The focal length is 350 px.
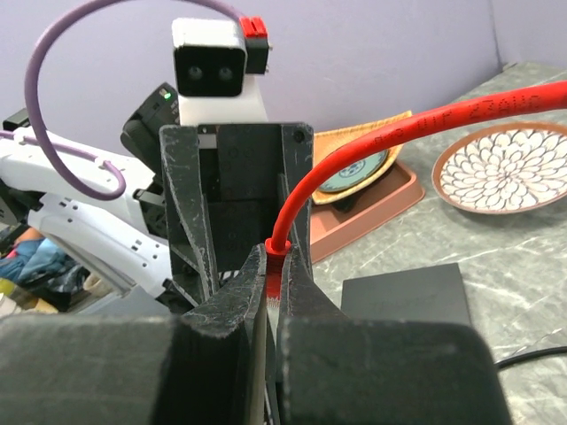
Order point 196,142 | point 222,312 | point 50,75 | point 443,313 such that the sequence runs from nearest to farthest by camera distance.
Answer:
point 222,312 → point 196,142 → point 443,313 → point 50,75

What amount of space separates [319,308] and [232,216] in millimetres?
155

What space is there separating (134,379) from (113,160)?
0.40 m

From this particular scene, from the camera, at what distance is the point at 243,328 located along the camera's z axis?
0.07 meters

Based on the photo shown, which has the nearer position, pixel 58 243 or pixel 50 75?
pixel 58 243

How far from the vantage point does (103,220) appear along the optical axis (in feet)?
1.53

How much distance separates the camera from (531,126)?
55.1cm

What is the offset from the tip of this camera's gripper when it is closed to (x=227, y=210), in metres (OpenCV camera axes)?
(-0.035, -0.019, 0.077)

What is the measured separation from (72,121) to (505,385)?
0.76 metres

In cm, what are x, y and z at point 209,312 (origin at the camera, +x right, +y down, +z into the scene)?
(-1.8, 2.3, 7.8)

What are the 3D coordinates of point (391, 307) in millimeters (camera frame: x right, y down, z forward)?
(129, 124, 446)

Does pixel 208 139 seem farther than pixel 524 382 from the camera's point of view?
No

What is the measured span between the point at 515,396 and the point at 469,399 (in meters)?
0.41

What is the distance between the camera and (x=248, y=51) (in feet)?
0.67

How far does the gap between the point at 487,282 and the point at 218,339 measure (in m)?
0.47

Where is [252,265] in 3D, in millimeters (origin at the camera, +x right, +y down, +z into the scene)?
(-12, 18, 116)

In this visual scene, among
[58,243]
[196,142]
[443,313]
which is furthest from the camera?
[58,243]

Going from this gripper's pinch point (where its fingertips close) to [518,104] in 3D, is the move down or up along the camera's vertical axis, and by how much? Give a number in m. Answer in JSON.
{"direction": "up", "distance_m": 0.045}

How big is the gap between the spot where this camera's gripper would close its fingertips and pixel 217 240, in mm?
91

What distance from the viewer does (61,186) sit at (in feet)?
1.25

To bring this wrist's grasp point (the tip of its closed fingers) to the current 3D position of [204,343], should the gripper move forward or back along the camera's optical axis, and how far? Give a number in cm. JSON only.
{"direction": "back", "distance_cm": 10.6}

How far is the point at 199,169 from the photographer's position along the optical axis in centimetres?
21.0

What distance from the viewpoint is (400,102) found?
2.589 feet

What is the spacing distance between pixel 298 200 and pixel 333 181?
1.757 feet

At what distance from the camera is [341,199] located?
2.086 feet

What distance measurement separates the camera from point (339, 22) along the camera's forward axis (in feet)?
2.23

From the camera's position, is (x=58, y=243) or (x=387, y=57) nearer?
(x=58, y=243)
